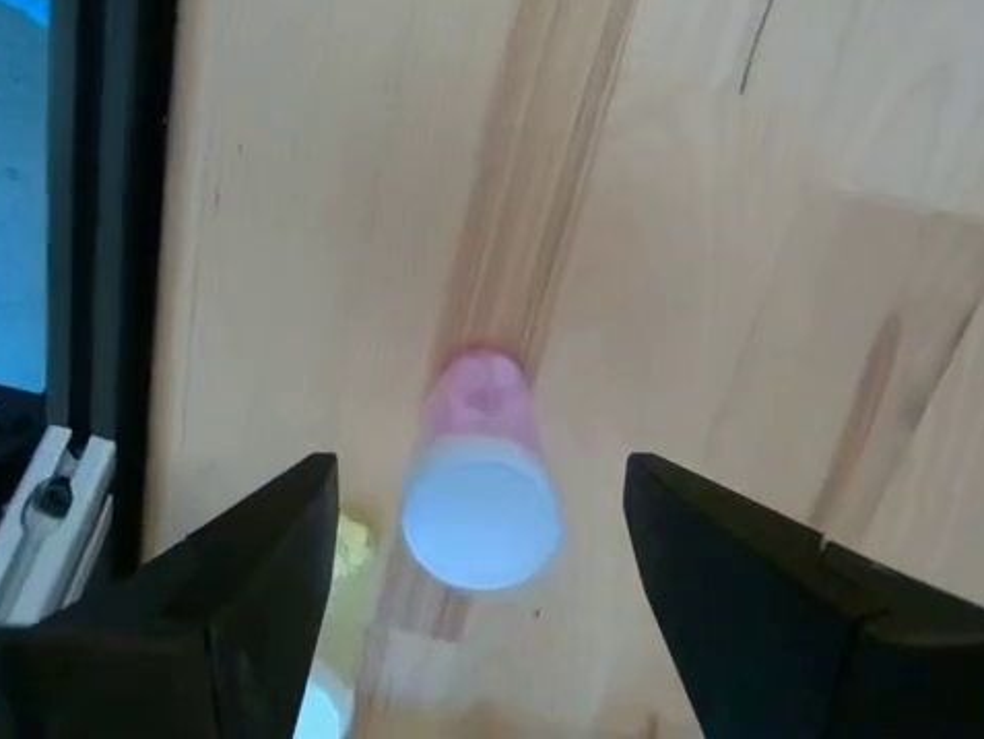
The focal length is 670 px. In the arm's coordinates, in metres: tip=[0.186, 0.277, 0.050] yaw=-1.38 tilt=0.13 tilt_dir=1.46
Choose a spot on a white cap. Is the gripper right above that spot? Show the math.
White cap: pixel (479, 475)
Where the gripper would land: (500, 477)
Error right in the image ≈ -0.003 m
Error up in the image ≈ 0.005 m
Image right, in the arm's axes = (cos(yaw), sin(yaw)) = (cos(-1.38), sin(-1.38)) = (0.190, -0.982)
Image up, in the arm's axes = (-sin(yaw), cos(yaw)) = (0.982, 0.190)
Move = error right · image right + error up · image up = -0.003 · (0.190, -0.982) + 0.005 · (0.982, 0.190) = (0.004, 0.004) m
Goal = tip + move = (0.186, 0.277) + (0.004, 0.004) = (0.190, 0.281) m
Length of the move = √(0.004² + 0.004²) = 0.006 m
Lined up (within 0.02 m)? 0.006 < 0.02, so yes
